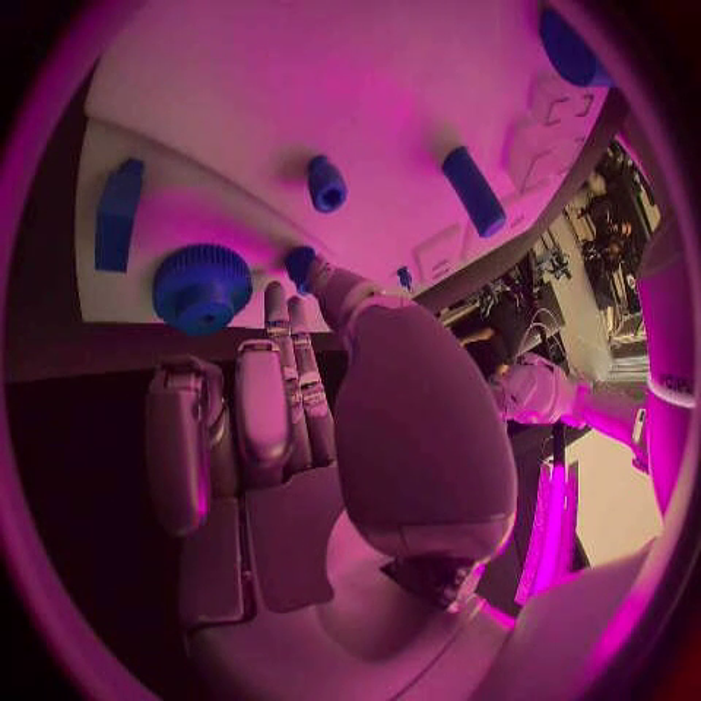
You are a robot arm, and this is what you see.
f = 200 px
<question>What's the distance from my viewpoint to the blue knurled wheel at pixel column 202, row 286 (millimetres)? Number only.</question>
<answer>86</answer>
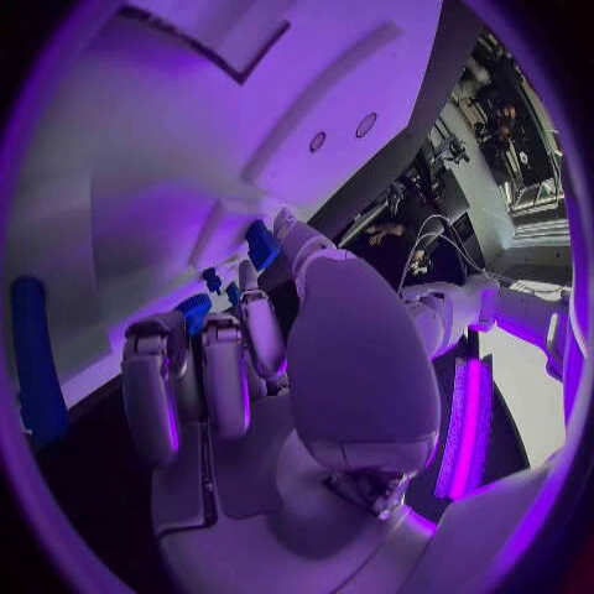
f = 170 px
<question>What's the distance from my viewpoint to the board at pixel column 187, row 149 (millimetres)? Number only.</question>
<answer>49</answer>
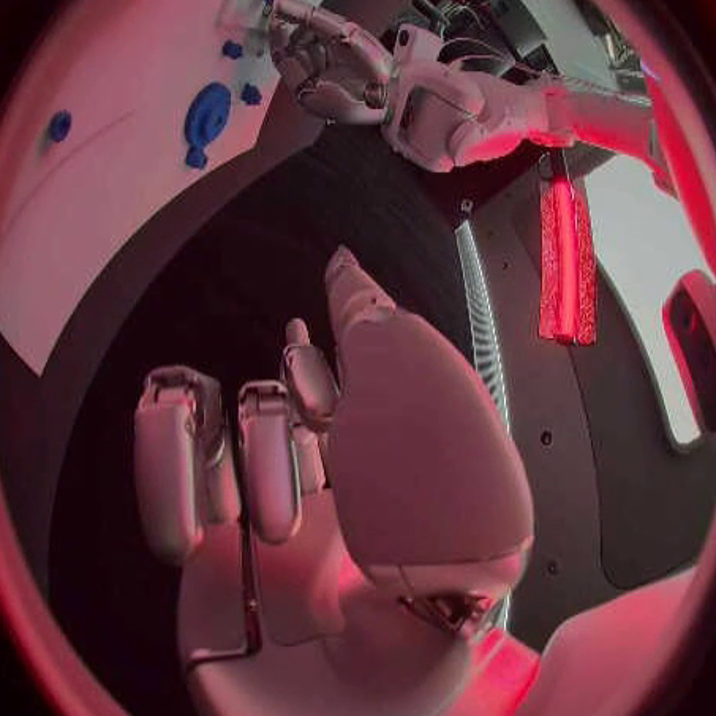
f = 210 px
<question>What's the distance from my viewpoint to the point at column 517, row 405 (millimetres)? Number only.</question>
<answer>1199</answer>
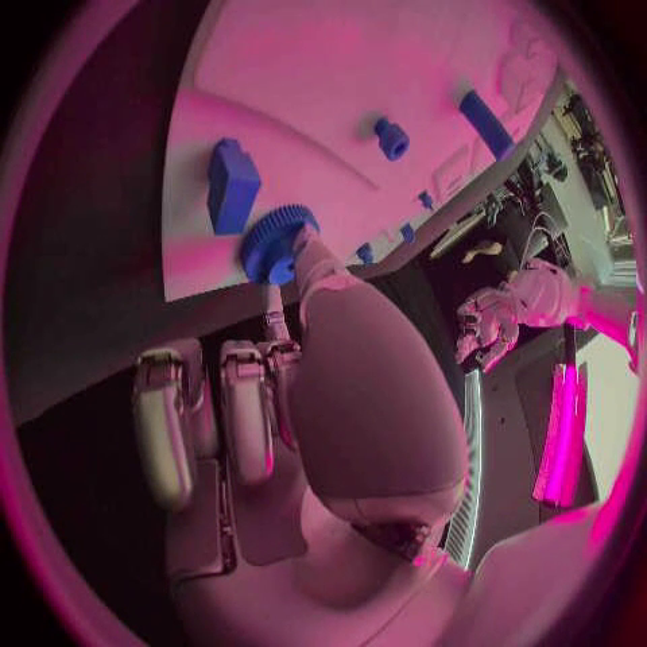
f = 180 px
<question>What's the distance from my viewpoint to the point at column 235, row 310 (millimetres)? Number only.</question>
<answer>209</answer>
